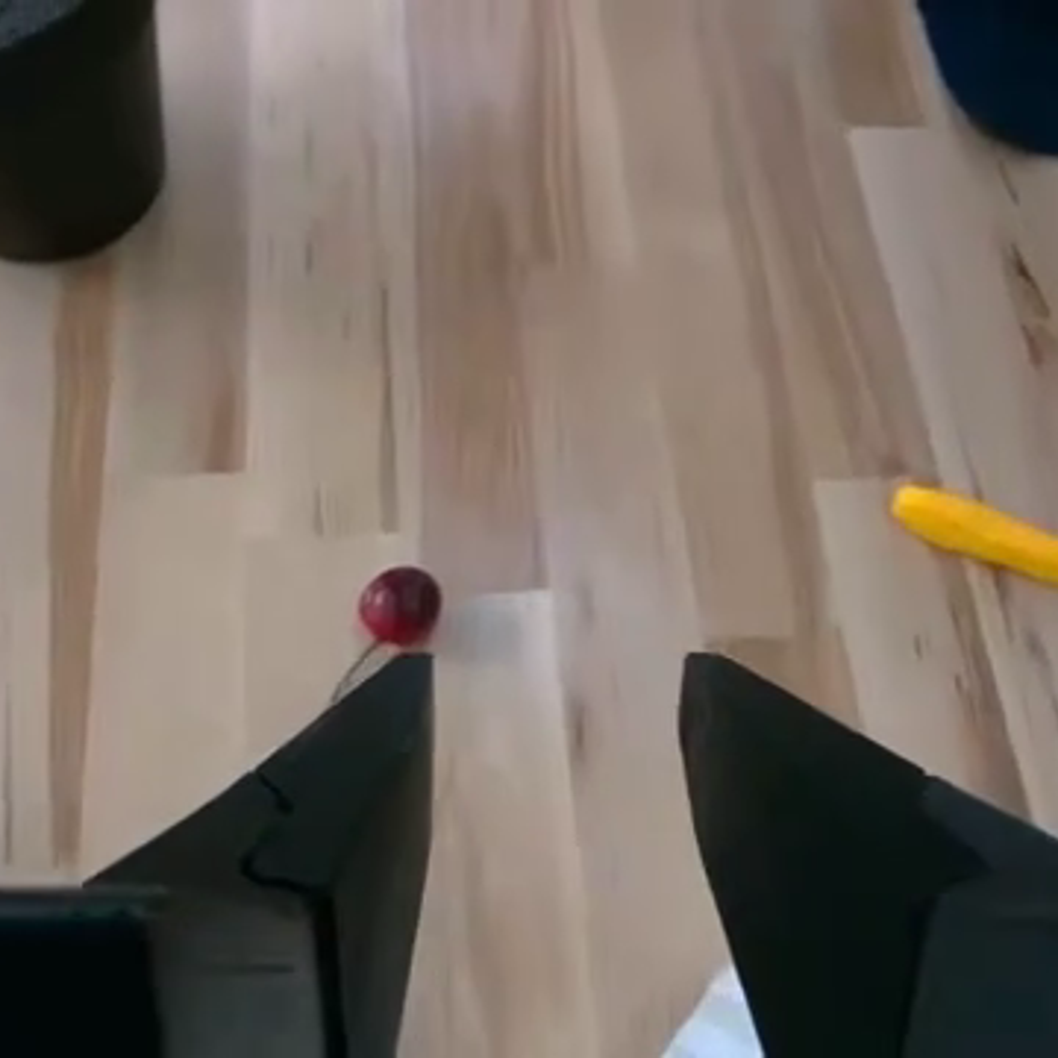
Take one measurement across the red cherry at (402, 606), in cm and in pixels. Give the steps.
True span ≈ 2.2 cm
Endpoints: (360, 606), (439, 606)
Apparent span = 439 - 360 = 79 px
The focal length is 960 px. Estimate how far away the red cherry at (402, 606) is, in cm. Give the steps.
Distance = focal length * true span / apparent span = 960 * 2.2 / 79 = 26.7 cm
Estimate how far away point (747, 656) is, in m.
0.285
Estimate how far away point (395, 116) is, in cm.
35.1
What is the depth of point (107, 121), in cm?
27.3
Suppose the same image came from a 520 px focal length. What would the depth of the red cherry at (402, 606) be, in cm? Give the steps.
Distance = focal length * true span / apparent span = 520 * 2.2 / 79 = 14.5 cm
